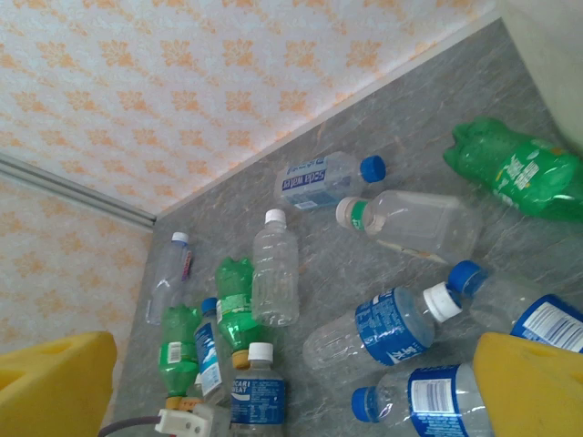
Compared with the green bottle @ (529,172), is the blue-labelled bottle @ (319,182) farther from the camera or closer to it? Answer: farther
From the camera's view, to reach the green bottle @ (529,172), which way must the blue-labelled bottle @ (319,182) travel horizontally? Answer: right
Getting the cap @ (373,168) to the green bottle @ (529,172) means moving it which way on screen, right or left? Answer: right
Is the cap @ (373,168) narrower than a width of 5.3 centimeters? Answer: Yes.
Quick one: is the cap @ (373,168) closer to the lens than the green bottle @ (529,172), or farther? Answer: farther
